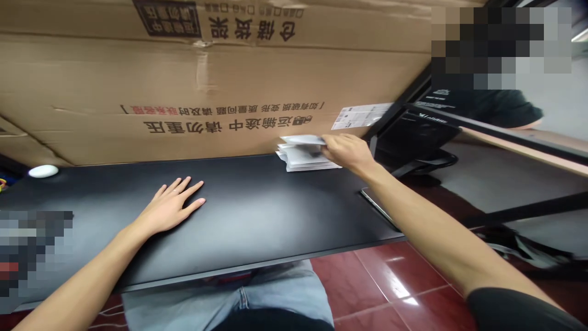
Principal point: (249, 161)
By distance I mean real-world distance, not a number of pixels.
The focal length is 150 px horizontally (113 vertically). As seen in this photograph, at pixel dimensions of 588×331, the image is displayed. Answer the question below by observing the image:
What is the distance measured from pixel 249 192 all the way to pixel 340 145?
0.285 metres

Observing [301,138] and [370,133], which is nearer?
[301,138]

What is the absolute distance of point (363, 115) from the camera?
1.583ft

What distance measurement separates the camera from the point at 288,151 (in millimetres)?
468

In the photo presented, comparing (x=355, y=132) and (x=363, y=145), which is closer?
(x=363, y=145)

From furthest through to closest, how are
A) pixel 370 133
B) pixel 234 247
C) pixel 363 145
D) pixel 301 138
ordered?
pixel 370 133
pixel 301 138
pixel 363 145
pixel 234 247

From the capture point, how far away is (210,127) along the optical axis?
0.392m

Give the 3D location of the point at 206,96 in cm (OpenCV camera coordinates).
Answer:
(-9.3, -18.7, 31.7)

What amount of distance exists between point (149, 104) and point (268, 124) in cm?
29.7

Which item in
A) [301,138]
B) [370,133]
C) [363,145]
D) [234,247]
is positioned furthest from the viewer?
[370,133]

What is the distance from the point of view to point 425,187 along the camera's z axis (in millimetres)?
1899

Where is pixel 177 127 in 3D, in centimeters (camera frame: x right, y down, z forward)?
(-18.8, -11.8, 38.4)

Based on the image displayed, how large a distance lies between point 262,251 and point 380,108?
2.069 feet

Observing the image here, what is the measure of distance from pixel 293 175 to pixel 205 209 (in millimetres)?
327

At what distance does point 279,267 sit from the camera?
1.264ft

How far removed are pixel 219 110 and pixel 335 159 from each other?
328 millimetres

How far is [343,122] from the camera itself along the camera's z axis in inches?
19.32

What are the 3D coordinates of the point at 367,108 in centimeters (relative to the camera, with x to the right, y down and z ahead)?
(37.0, -22.0, 45.7)

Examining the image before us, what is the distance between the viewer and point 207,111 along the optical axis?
0.349 metres

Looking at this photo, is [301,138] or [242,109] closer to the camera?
[242,109]

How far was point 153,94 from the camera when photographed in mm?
308

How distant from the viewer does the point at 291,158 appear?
0.450 metres

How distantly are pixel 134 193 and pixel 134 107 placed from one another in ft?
1.353
